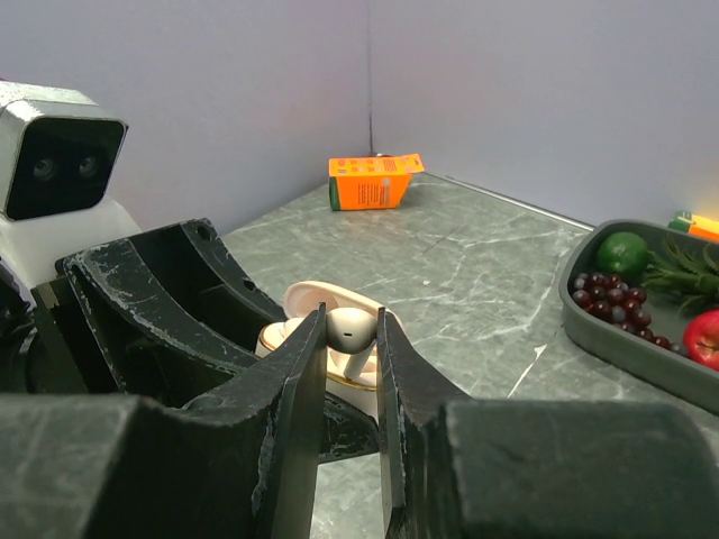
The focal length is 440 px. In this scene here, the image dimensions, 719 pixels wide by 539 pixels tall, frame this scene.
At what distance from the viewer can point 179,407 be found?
3.4cm

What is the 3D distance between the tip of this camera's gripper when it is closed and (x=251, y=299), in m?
0.063

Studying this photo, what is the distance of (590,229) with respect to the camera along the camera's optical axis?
0.727 metres

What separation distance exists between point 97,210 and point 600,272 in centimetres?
59.0

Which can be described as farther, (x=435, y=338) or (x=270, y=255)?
(x=270, y=255)

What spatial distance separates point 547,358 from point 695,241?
0.275 metres

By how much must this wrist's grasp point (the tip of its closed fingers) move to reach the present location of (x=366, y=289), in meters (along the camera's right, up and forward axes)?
(0.004, -0.012, 0.468)

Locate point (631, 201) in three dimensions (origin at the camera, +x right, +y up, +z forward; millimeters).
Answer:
(420, 104, 697)

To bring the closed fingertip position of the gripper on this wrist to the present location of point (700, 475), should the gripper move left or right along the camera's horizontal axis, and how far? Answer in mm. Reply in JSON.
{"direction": "right", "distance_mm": 30}

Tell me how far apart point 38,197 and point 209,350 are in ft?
0.271

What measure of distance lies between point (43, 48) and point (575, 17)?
0.679m

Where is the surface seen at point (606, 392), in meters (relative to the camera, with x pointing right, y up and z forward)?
(0.258, -0.136, 0.473)

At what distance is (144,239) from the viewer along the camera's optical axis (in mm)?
183

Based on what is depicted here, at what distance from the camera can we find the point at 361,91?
2.961ft

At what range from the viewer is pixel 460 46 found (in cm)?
75.2

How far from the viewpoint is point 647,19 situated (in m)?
0.570

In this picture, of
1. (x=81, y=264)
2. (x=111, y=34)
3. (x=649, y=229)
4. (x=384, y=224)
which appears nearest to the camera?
(x=81, y=264)

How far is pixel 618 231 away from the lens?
0.622 m

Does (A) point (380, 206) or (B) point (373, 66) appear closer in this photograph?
(A) point (380, 206)

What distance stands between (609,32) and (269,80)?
0.511 metres

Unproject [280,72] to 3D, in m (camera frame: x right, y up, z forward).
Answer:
(-0.146, 0.325, 0.733)

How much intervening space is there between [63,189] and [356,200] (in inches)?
24.54

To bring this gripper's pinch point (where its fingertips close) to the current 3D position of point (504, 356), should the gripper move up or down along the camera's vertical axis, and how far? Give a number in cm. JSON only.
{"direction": "down", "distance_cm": 8.6}

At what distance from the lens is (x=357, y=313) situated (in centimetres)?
13.8

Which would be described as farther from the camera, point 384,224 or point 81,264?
point 384,224

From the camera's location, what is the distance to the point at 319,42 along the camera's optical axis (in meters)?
0.771

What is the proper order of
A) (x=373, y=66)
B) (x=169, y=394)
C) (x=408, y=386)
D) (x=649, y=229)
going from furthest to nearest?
1. (x=373, y=66)
2. (x=649, y=229)
3. (x=169, y=394)
4. (x=408, y=386)
